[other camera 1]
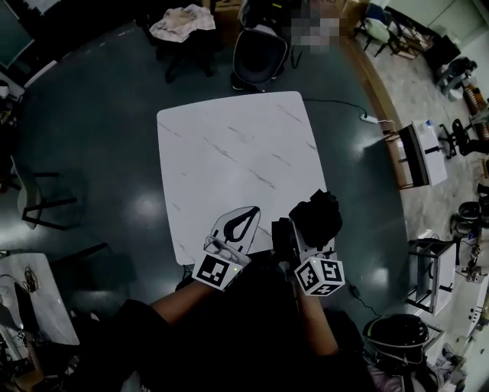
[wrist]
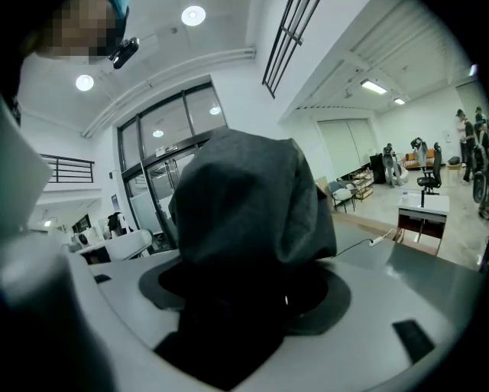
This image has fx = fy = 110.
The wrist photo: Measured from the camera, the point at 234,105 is 2.5 metres away.
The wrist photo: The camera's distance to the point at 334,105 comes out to 2.4 metres.
